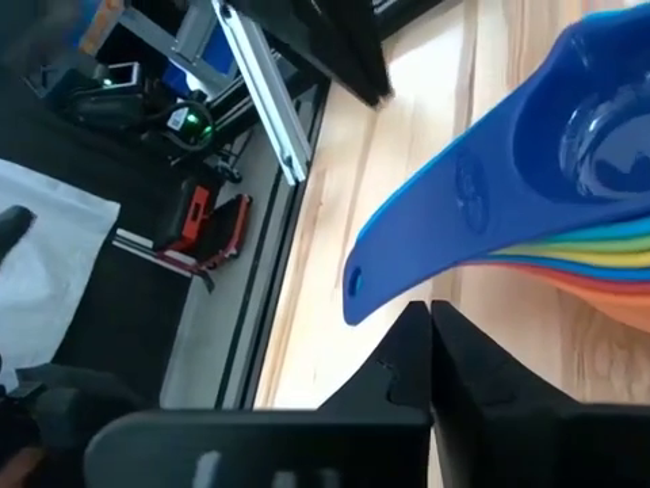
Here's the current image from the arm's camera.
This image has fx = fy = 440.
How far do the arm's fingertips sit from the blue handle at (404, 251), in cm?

3.1 cm in a straight line.

